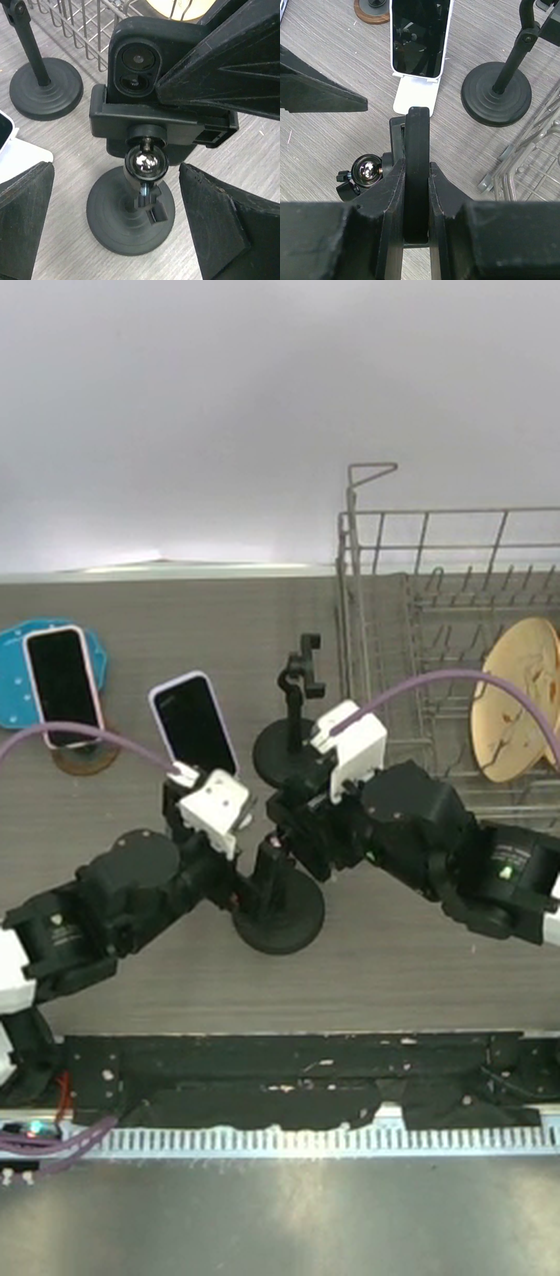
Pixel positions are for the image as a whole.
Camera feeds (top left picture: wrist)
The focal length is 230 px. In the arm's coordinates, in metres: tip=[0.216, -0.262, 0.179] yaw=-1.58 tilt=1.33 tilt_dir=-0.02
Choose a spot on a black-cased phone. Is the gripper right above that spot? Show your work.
Black-cased phone: at (136, 67)
Spot straight below the gripper: (112, 208)
Offset right in the picture: about 0.008 m
Offset up in the picture: about 0.035 m
Picture right, in the arm's axes = (cos(yaw), sin(yaw)) = (cos(-1.58), sin(-1.58)) = (-0.009, -1.000)
Picture up, in the arm's axes = (-sin(yaw), cos(yaw)) = (1.000, -0.009)
Move = offset right * picture right + offset up * picture up = 0.008 * (-0.009, -1.000) + 0.035 * (1.000, -0.009) = (0.035, -0.008) m
Target = tip + move = (0.216, -0.262) + (0.035, -0.008) = (0.251, -0.270) m
Length of the move = sqrt(0.035^2 + (-0.008)^2) = 0.036 m
Lined up (within 0.02 m)? 0.036 >= 0.02, so no
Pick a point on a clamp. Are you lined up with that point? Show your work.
Clamp: at (161, 119)
Spot straight below the gripper: (112, 208)
Offset right in the picture: about 0.026 m
Offset up in the picture: about 0.021 m
Picture right, in the arm's axes = (cos(yaw), sin(yaw)) = (cos(-1.58), sin(-1.58)) = (-0.009, -1.000)
Picture up, in the arm's axes = (-sin(yaw), cos(yaw)) = (1.000, -0.009)
Move = offset right * picture right + offset up * picture up = 0.026 * (-0.009, -1.000) + 0.021 * (1.000, -0.009) = (0.021, -0.026) m
Target = tip + move = (0.216, -0.262) + (0.021, -0.026) = (0.237, -0.288) m
Length of the move = sqrt(0.021^2 + (-0.026)^2) = 0.033 m
Lined up (within 0.02 m)? 0.033 >= 0.02, so no
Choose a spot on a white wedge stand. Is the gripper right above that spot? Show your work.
White wedge stand: at (15, 158)
Spot straight below the gripper: (112, 208)
Offset right in the picture: about -0.132 m
Offset up in the picture: about 0.065 m
Picture right, in the arm's axes = (cos(yaw), sin(yaw)) = (cos(-1.58), sin(-1.58)) = (-0.009, -1.000)
Picture up, in the arm's axes = (-sin(yaw), cos(yaw)) = (1.000, -0.009)
Move = offset right * picture right + offset up * picture up = -0.132 * (-0.009, -1.000) + 0.065 * (1.000, -0.009) = (0.066, 0.131) m
Target = tip + move = (0.216, -0.262) + (0.066, 0.131) = (0.282, -0.131) m
Length of the move = sqrt(0.066^2 + 0.131^2) = 0.147 m
Lined up (within 0.02 m)? 0.147 >= 0.02, so no
